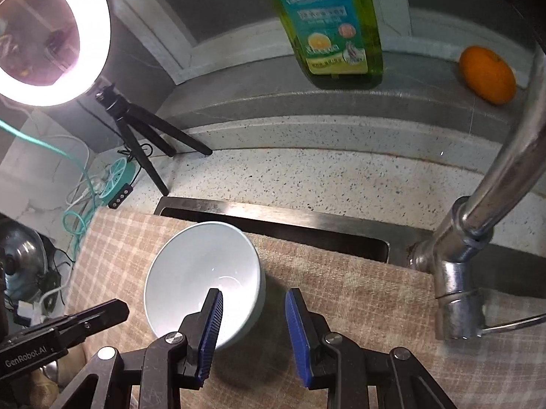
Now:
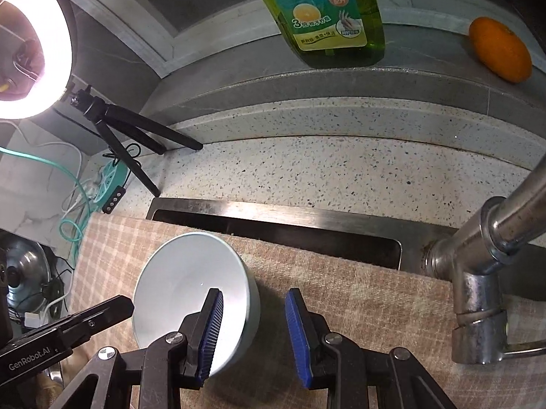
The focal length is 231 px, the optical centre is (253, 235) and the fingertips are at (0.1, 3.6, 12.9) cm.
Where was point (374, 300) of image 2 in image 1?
[364, 287]
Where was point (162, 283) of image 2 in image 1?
[172, 271]
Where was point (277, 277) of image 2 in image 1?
[280, 267]
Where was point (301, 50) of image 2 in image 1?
[311, 72]
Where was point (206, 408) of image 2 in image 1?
[206, 391]
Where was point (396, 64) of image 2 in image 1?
[392, 88]
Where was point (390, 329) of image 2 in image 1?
[379, 314]
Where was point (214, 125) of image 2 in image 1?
[225, 133]
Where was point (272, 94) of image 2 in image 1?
[281, 109]
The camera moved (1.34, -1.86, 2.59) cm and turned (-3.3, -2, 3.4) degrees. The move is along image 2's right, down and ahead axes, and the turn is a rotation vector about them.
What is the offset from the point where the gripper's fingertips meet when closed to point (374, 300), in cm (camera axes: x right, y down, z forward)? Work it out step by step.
Same point in image 1: (364, 287)
Lens distortion: too large to triangulate
Depth by eye ~ 14.3 cm
Right of the camera ~ 8.6 cm
Down from the camera ~ 4.7 cm
Offset = (right, down, depth) - fingertips = (8.6, 4.7, 14.3) - (0.1, 3.6, 12.9) = (8.5, 1.1, 1.4) cm
Would the fingertips close on that exact spot? no
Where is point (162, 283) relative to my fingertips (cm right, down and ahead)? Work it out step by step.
Same point in image 1: (172, 271)
Lens distortion: too large to triangulate
Depth by eye ~ 18.4 cm
Right of the camera ~ -7.8 cm
Down from the camera ~ 4.1 cm
Offset = (right, down, depth) - fingertips = (-7.8, 4.1, 18.4) - (0.1, 3.6, 12.9) = (-7.9, 0.5, 5.5) cm
Would the fingertips close on that exact spot? no
